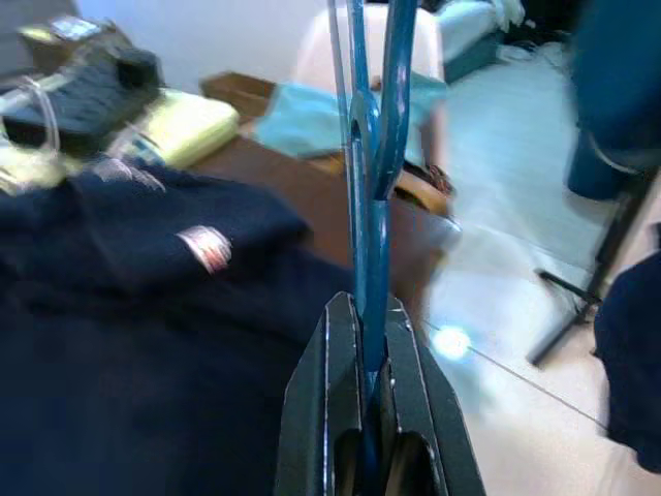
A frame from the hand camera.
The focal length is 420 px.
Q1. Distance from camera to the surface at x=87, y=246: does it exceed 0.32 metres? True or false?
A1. False

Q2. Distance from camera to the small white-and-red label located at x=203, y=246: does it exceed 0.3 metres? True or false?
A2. False

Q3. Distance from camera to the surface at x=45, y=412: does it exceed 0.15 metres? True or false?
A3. True

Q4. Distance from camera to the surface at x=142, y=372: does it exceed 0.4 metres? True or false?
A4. False

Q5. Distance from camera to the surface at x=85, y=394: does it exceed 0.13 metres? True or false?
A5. True

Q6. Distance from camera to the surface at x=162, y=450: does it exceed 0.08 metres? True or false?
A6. True

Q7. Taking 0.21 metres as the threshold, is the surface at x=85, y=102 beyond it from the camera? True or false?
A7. True

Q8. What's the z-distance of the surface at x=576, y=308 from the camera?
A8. 1.135 metres

